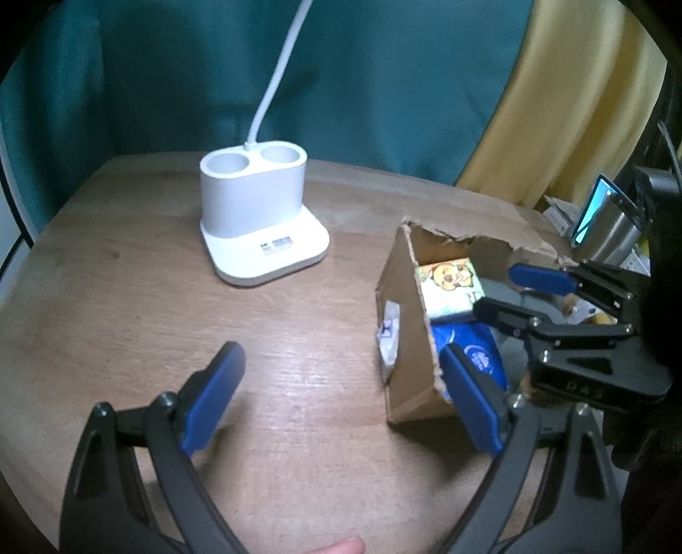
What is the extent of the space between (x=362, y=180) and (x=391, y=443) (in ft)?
1.01

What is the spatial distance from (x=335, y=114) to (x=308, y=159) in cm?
7.9

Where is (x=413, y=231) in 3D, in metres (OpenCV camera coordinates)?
(0.050, -0.029, 0.170)

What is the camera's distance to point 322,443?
0.13 m

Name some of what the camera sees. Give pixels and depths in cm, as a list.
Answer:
- wooden worktop (128,298): 15.4 cm
- teal curtain (362,85): 26.3 cm

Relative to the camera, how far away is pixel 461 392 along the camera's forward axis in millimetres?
84

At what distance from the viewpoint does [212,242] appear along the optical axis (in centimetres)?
19.3

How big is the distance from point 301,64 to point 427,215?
24.9 centimetres

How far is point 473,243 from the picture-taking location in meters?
0.18

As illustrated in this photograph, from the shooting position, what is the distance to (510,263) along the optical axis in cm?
18.9

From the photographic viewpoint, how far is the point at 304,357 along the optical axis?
0.533 ft

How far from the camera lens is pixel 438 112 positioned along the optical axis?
294 mm

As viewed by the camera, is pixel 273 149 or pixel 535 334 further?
pixel 273 149

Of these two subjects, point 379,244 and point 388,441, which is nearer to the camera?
point 388,441

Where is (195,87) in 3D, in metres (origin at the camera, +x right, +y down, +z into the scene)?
(-0.187, -0.242, 0.233)

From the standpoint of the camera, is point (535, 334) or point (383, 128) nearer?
point (535, 334)

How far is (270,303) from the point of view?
18.4cm

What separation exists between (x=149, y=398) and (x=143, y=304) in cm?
7.3
